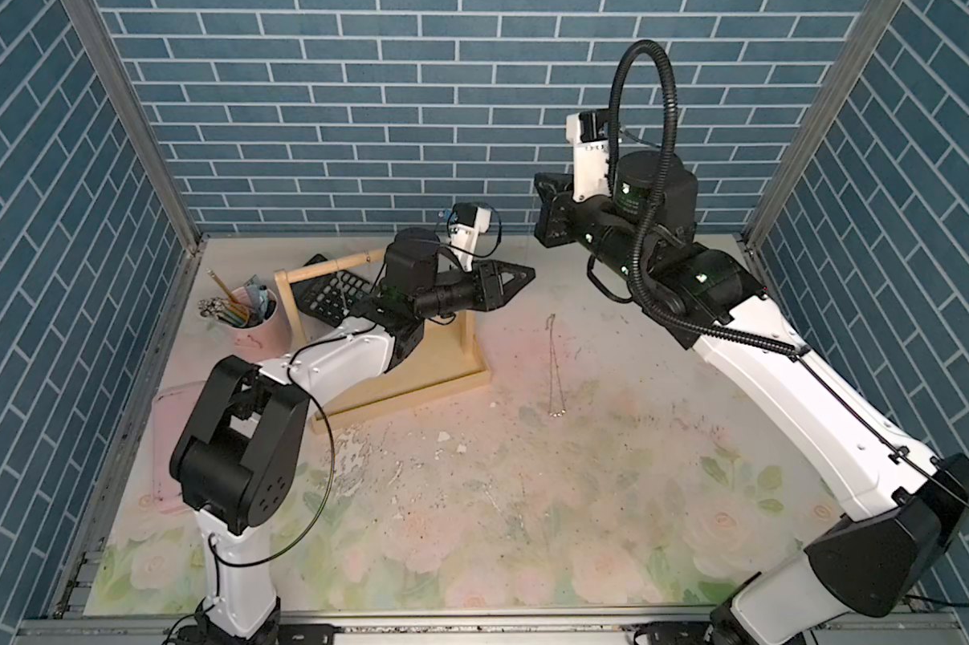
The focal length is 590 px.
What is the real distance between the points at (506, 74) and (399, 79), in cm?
18.0
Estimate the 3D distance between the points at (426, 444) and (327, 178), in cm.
54.9
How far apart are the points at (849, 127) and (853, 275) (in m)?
0.248
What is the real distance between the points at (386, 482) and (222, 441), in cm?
42.3
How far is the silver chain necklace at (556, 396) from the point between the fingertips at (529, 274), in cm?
26.1
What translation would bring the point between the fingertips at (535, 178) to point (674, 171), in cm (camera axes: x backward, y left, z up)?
19.8, -9.3, -3.1
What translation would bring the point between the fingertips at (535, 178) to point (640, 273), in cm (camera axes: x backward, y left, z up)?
18.9, -6.6, -12.0
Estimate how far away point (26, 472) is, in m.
0.784
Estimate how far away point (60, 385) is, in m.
0.859
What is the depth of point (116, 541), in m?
0.852
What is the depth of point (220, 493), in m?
0.507
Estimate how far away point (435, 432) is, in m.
0.952
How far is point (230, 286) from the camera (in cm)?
98.3
